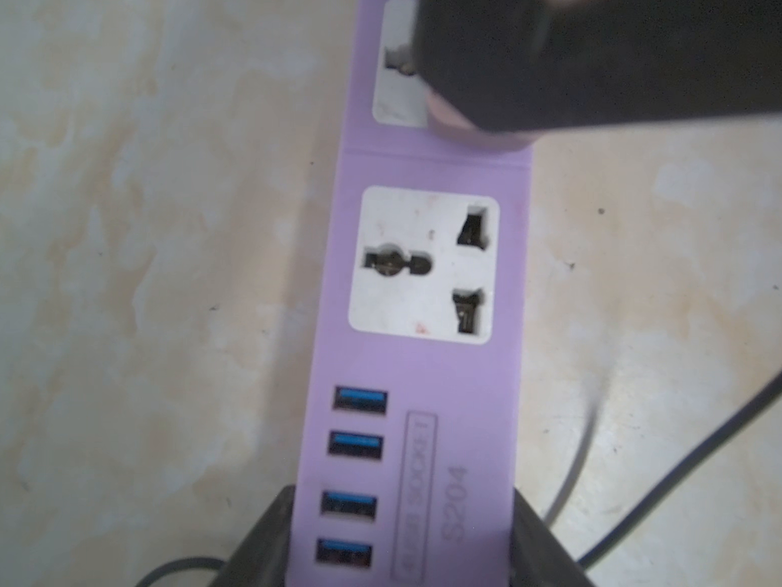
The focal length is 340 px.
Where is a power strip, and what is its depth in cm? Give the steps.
Position in the image: (416, 358)
Opposite edges: (322, 282), (524, 298)
Apparent size = sqrt((524 - 322)^2 + (298 - 282)^2) = 203 px
True size ≈ 4.4 cm
Distance = focal length * true size / apparent size = 340 * 4.4 / 203 = 7.4 cm
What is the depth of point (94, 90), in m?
0.111
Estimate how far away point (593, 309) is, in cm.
10.1
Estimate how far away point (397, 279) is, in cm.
7.3
